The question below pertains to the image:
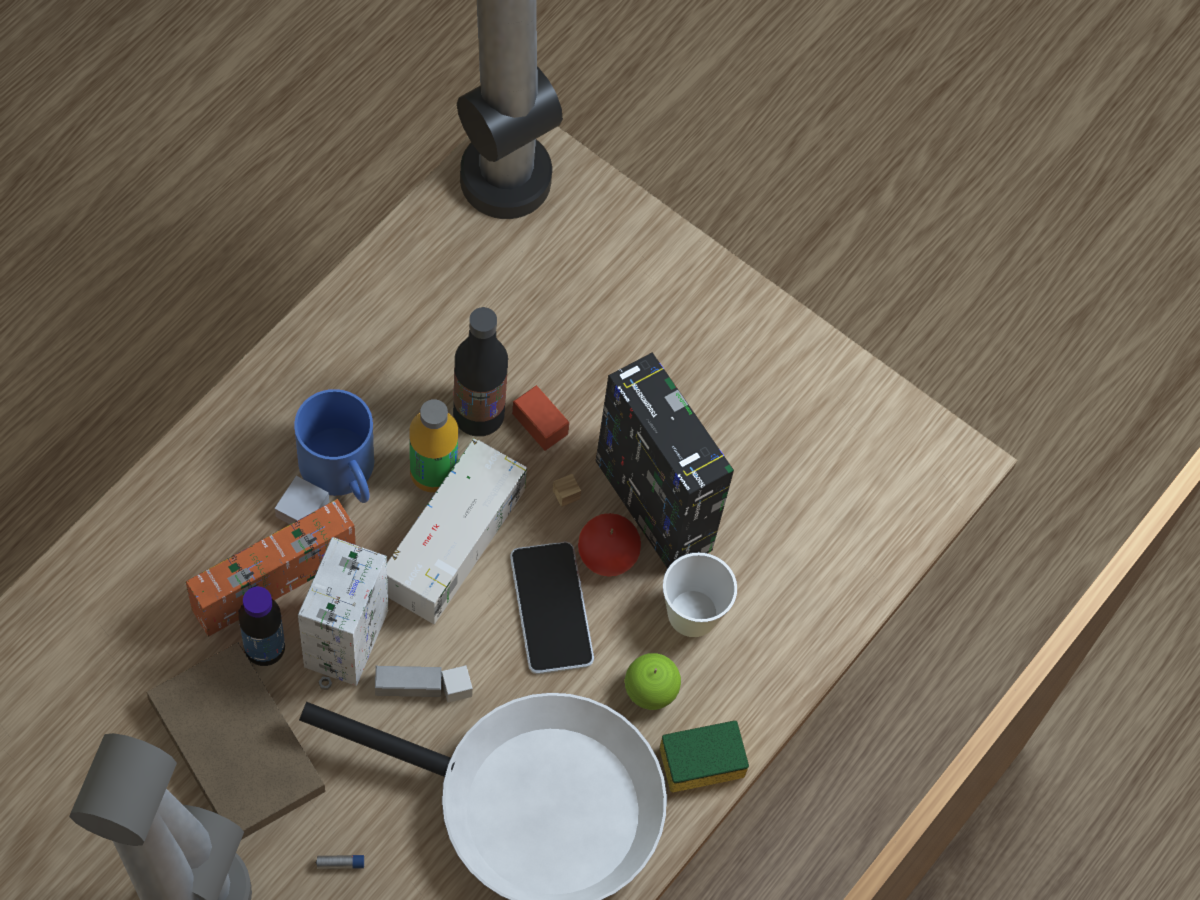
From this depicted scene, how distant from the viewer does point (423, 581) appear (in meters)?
2.741

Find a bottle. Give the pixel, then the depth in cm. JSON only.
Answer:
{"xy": [432, 445], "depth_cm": 275.4}

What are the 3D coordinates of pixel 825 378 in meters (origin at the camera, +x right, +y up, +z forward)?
(0.267, 0.085, 2.954)

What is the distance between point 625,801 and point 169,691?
1.671ft

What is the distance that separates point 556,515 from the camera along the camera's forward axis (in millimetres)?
2856

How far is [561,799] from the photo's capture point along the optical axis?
2707 millimetres

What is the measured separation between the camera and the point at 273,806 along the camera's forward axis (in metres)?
2.659

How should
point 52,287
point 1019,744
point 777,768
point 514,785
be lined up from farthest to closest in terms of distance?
point 52,287 → point 777,768 → point 1019,744 → point 514,785

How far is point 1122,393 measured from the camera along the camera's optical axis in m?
3.781

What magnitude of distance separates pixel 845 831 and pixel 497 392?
993 millimetres

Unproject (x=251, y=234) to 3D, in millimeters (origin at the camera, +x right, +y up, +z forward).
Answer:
(-531, 329, 3802)

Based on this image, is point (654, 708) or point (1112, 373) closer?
point (654, 708)

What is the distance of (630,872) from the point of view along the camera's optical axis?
8.673 feet

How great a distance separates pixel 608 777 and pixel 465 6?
168.8 cm

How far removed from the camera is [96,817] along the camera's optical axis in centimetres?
232.4

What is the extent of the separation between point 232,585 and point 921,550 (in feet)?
2.578

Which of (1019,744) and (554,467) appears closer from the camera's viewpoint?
(554,467)

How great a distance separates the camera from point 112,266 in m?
3.763
